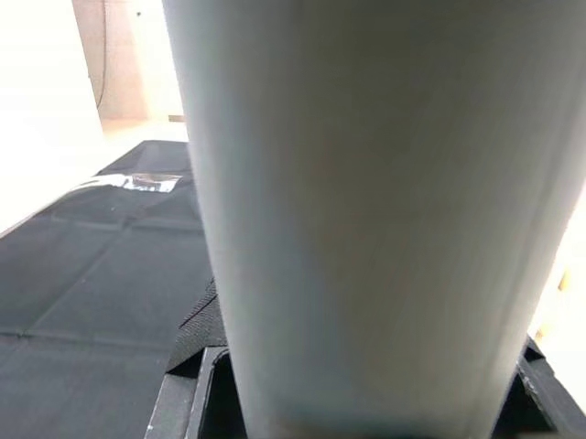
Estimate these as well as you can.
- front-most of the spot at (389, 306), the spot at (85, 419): The spot at (389, 306).
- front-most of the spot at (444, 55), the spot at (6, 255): The spot at (444, 55).
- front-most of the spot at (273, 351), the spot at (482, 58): The spot at (482, 58).
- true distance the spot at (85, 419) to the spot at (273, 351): 29.0 centimetres.
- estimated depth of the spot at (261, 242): 5.1 centimetres.
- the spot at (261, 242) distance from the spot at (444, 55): 3.1 centimetres.
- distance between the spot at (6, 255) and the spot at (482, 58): 54.8 centimetres.
